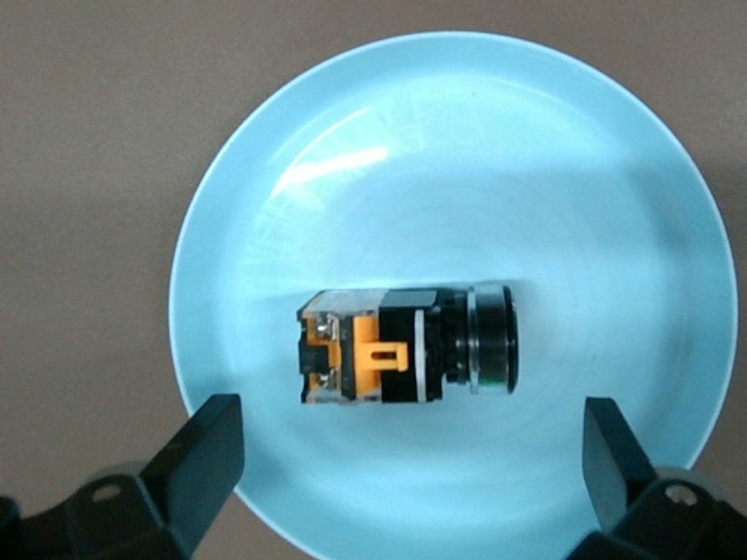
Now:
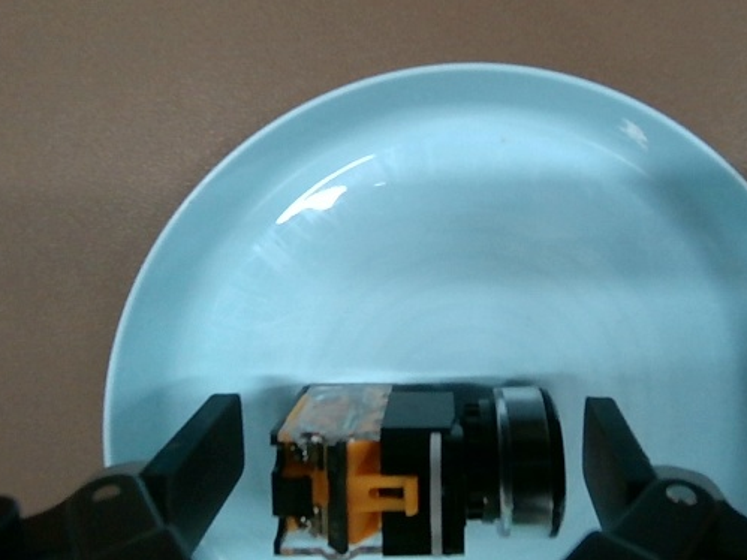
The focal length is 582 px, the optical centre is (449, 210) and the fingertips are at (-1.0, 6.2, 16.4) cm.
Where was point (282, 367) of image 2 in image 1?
[302, 277]
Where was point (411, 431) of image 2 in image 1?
[401, 309]
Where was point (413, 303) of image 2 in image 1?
[404, 224]
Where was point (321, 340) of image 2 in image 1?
[332, 255]
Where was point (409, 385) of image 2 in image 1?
[402, 288]
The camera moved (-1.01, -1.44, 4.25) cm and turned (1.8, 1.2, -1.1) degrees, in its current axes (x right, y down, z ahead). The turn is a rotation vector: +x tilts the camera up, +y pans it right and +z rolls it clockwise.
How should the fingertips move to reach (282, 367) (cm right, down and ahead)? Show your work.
In image 1: (302, 277)
Lens distortion: small
Corrected for the turn = (302, 277) rotated by (-1.8, -1.2, 1.1) degrees = (287, 293)
Disparity in y = 293 − 367 = -74 px
Pixels from centre = 293 − 210 = 83 px
Depth = (focal length × move down − pixels from centre × move ahead) ÷ disparity = (582 × (-1.44) − 83 × 4.25) ÷ (-74) = (-838.08 − 352.75) ÷ (-74) = -1190.83 ÷ (-74) = 16.1 cm
Right of the camera = (x − centre x) × depth ÷ focal length = (282 − 449) × 16.1 ÷ 582 = -4.6 cm
Down from the camera = (y − centre y) × depth ÷ focal length = (367 − 210) × 16.1 ÷ 582 = 4.3 cm
Offset = (right, down, depth) − fingertips = (-4.6, 4.3, 16.1) − (-1.0, 6.2, 16.4) = (-3.6, -1.9, -0.3) cm
Between the fingers? no
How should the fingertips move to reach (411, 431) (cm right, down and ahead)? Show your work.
In image 1: (401, 309)
Lens distortion: small
Corrected for the turn = (401, 309) rotated by (-1.8, -1.2, 1.1) degrees = (386, 327)
Disparity in y = 327 − 431 = -104 px
Pixels from centre = 327 − 210 = 117 px
Depth = (focal length × move down − pixels from centre × move ahead) ÷ disparity = (582 × (-1.44) − 117 × 4.25) ÷ (-104) = (-838.08 − 497.25) ÷ (-104) = -1335.33 ÷ (-104) = 12.8 cm
Right of the camera = (x − centre x) × depth ÷ focal length = (411 − 449) × 12.8 ÷ 582 = -0.8 cm
Down from the camera = (y − centre y) × depth ÷ focal length = (431 − 210) × 12.8 ÷ 582 = 4.9 cm
Offset = (right, down, depth) − fingertips = (-0.8, 4.9, 12.8) − (-1.0, 6.2, 16.4) = (0.2, -1.3, -3.6) cm
Between the fingers? maybe
